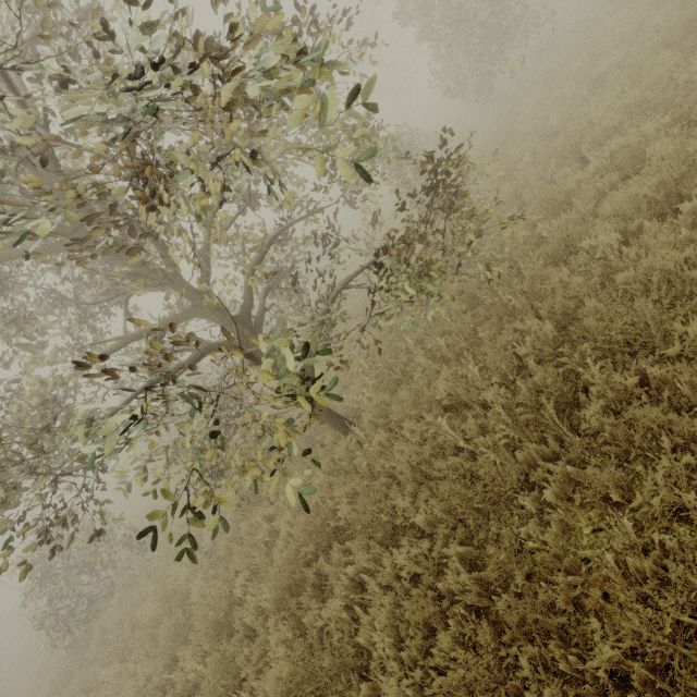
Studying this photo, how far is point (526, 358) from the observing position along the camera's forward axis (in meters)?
4.53

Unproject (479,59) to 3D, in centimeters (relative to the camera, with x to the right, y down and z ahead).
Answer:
(444, -979, 1180)

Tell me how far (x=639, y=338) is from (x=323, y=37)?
155 inches

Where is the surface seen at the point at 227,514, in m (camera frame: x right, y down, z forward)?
(-2.87, 3.92, 8.23)

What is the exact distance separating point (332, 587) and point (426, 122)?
31.5m

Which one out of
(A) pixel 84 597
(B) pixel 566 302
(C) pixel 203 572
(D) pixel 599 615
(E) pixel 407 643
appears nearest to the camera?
(D) pixel 599 615

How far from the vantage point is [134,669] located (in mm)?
7605

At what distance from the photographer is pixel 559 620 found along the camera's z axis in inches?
102

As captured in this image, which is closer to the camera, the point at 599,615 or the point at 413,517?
the point at 599,615

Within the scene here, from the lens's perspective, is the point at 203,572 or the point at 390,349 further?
the point at 203,572

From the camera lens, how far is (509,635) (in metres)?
2.75

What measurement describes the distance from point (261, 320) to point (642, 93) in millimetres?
7937

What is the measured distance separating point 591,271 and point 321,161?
493 cm

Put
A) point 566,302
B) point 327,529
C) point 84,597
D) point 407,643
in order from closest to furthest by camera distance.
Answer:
point 407,643 < point 566,302 < point 327,529 < point 84,597

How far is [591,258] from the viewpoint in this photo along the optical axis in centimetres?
521

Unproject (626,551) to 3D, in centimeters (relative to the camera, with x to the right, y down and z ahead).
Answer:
(230, 168, 288)

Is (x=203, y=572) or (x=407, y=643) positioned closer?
(x=407, y=643)

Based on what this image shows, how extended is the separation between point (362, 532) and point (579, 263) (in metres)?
5.16

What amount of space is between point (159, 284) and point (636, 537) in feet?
21.2

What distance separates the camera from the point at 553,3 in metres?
17.9

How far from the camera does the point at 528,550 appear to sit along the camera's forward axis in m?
3.28

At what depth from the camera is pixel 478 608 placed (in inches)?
136

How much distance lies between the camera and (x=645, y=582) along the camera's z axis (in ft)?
8.80
